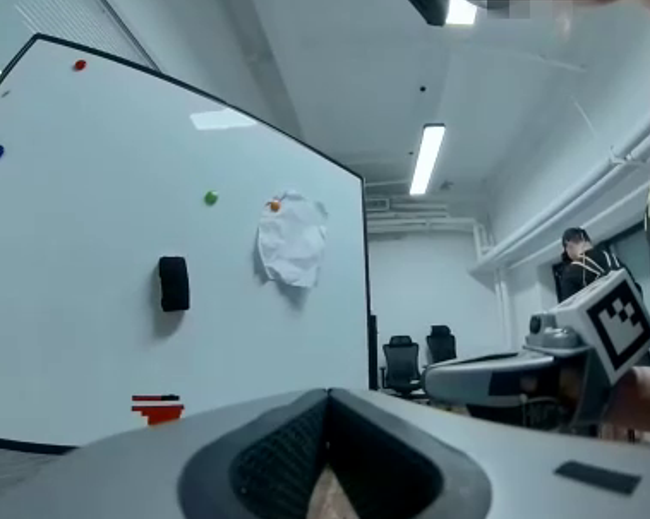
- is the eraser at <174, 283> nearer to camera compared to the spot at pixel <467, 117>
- Yes.
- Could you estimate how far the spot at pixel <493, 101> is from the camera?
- It's 250.5 cm away.
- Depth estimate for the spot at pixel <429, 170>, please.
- Its depth is about 290.3 cm.
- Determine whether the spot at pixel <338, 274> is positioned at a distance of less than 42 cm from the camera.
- No.
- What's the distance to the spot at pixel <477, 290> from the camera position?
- The depth is 355.7 cm.
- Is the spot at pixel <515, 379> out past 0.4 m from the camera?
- No.
